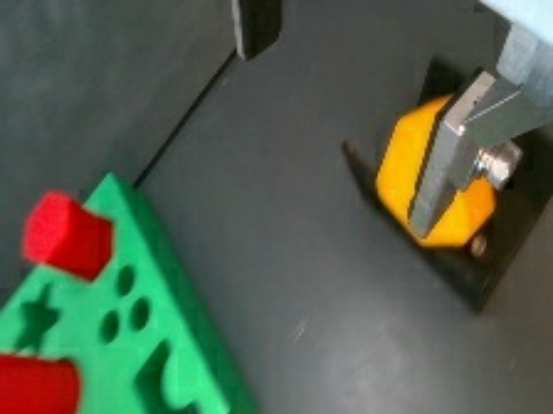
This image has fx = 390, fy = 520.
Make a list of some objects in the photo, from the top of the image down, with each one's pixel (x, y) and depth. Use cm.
- yellow hexagonal block: [470, 210]; 23.1 cm
- red block: [60, 232]; 31.6 cm
- silver metal bolt: [477, 247]; 29.2 cm

